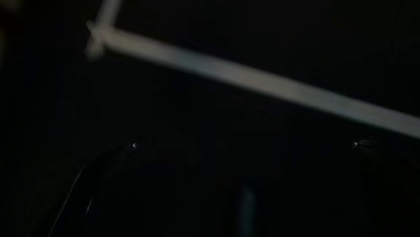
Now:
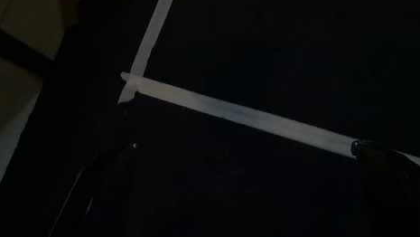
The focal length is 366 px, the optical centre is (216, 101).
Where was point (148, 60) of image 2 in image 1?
[115, 9]
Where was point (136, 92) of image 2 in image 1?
[103, 43]
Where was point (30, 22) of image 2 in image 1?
out of view
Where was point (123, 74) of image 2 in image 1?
[88, 23]
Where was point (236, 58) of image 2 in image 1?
[206, 9]
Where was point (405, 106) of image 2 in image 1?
[374, 58]
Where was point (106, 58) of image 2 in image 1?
[70, 9]
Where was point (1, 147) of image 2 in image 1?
out of view
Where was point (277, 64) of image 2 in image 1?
[248, 15]
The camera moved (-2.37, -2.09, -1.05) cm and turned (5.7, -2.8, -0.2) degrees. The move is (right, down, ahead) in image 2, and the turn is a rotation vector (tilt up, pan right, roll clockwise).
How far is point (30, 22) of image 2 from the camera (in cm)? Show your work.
Match in image 1: out of view, so can't triangulate
Depth: about 85.3 cm
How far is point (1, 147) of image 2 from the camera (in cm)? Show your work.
Match in image 1: out of view, so can't triangulate
Depth: about 79.3 cm
